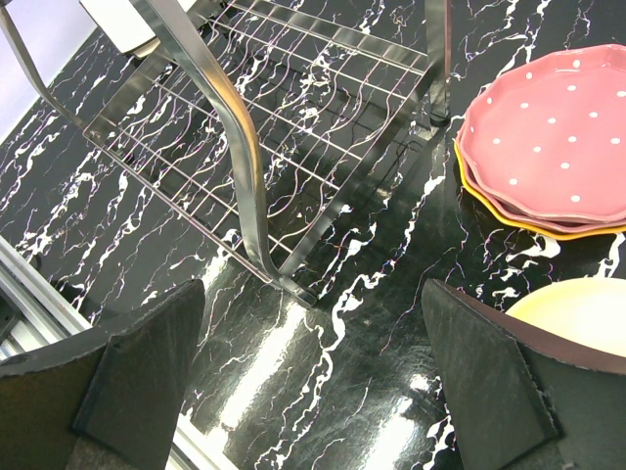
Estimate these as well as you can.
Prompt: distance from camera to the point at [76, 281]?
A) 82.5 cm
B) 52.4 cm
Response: B)

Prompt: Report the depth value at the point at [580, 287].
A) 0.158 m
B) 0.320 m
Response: B)

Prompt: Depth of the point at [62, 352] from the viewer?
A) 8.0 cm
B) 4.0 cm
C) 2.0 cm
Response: A)

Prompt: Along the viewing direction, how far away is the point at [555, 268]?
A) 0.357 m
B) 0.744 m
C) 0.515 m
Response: A)

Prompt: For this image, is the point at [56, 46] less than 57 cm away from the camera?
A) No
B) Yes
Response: A)

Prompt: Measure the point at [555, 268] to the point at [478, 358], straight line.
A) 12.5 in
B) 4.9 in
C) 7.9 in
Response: A)

